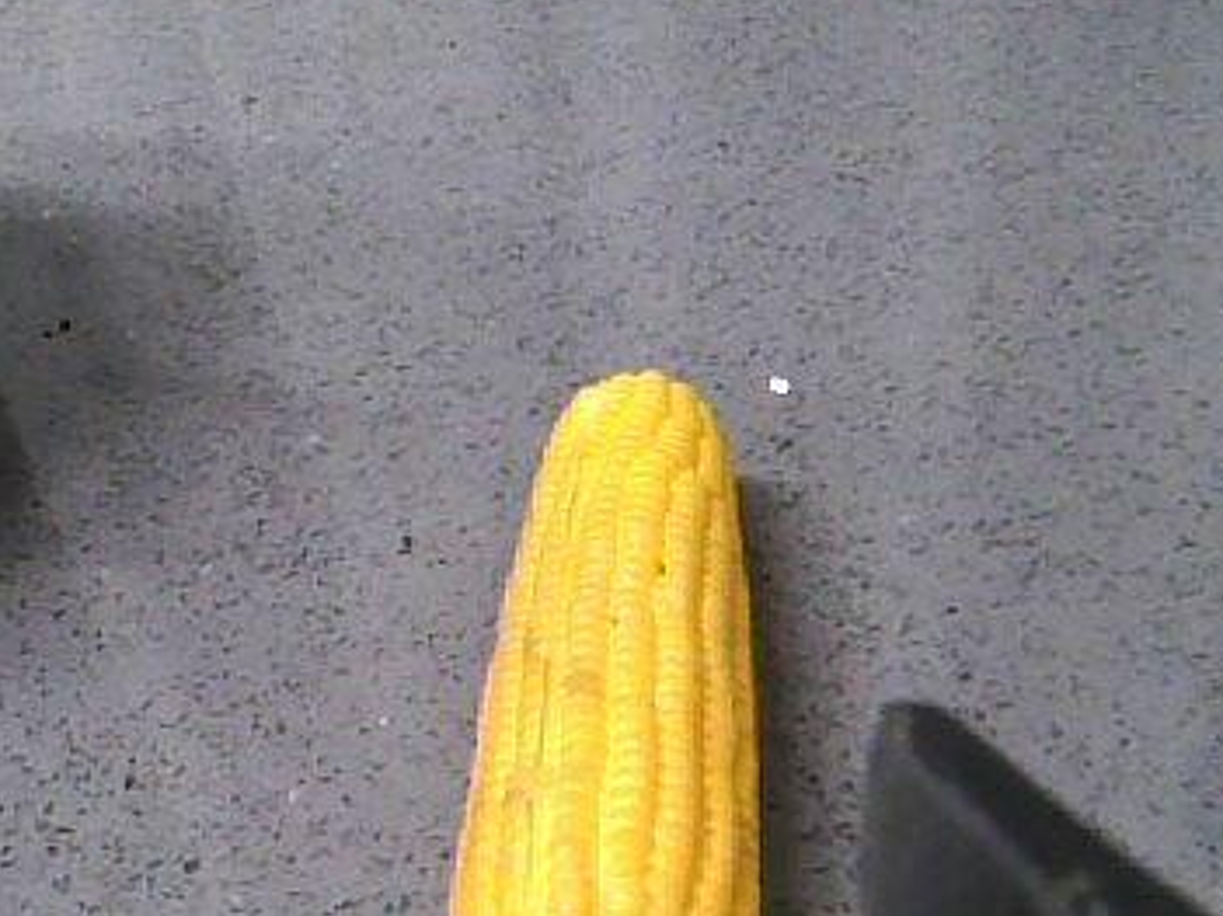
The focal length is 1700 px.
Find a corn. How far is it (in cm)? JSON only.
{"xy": [604, 879], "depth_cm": 27.1}
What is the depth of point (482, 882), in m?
0.281
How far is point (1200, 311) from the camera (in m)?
0.438
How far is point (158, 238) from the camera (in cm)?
53.2
